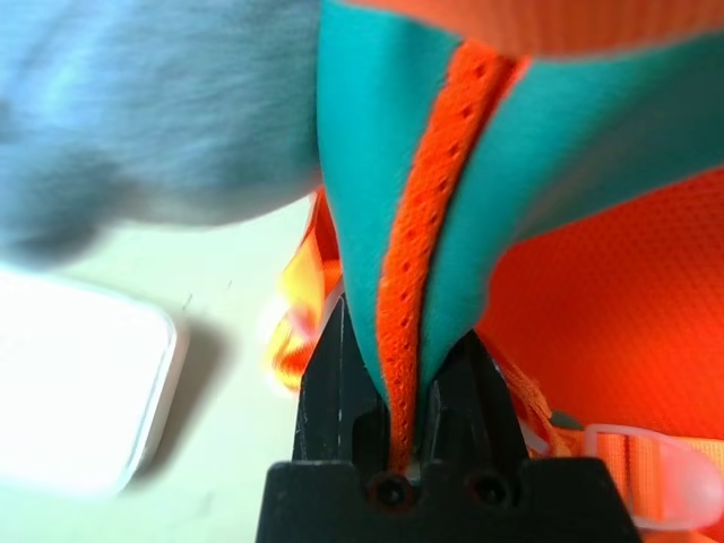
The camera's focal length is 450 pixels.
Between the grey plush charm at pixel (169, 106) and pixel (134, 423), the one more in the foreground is the grey plush charm at pixel (169, 106).
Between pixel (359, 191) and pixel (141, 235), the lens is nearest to pixel (359, 191).
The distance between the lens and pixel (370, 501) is six centimetres.
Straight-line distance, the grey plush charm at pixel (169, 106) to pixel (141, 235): thirty-one centimetres.
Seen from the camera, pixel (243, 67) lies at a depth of six centimetres.
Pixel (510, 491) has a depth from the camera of six centimetres.
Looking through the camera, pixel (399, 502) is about six centimetres away.
